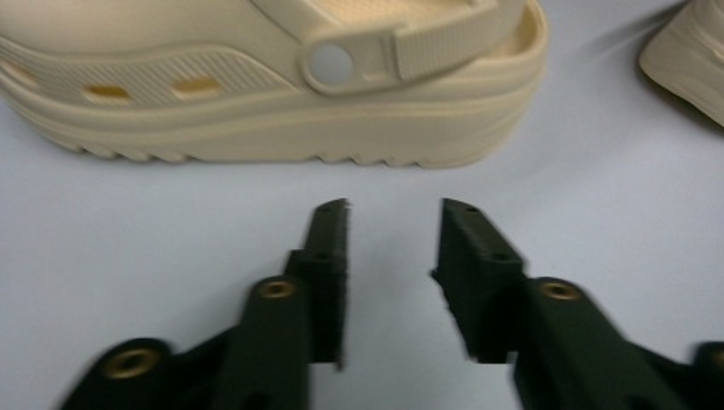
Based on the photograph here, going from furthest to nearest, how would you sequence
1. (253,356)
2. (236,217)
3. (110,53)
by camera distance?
(236,217) → (110,53) → (253,356)

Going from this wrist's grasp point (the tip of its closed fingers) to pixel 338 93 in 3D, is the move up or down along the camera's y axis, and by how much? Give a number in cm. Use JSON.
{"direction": "up", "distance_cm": 4.8}

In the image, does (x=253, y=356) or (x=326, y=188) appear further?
(x=326, y=188)

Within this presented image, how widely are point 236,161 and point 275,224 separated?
0.132 ft

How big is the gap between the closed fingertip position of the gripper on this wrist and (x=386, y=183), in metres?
0.07

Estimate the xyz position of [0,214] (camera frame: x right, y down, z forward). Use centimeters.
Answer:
(-15.7, 0.4, 16.0)

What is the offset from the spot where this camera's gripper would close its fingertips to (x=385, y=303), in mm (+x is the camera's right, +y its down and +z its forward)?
(0, 32, 35)

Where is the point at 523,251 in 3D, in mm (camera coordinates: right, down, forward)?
(70, 20, 162)

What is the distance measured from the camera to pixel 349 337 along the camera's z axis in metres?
0.14

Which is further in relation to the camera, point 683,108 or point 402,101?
point 683,108

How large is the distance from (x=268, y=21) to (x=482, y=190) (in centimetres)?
11.8

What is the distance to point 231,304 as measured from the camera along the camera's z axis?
145 mm

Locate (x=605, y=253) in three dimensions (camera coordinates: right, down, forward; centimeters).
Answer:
(10.8, 2.2, 16.4)

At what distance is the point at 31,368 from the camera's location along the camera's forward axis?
0.431 feet

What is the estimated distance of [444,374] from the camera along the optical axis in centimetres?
13.6

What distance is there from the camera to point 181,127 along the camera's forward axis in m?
0.15

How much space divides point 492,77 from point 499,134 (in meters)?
0.04

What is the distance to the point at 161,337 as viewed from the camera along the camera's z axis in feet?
0.45

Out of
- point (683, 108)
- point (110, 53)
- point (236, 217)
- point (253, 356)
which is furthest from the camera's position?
point (683, 108)

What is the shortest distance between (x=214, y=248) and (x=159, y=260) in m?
0.02

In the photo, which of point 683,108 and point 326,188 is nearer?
point 326,188

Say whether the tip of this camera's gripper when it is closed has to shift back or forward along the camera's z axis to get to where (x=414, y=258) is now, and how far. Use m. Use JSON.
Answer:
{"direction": "forward", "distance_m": 0.045}

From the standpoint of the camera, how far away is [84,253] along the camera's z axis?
0.503 ft

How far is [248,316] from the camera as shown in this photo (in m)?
0.06

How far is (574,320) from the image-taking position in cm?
6.0

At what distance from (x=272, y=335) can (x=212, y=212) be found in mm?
121

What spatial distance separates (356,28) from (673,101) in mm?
212
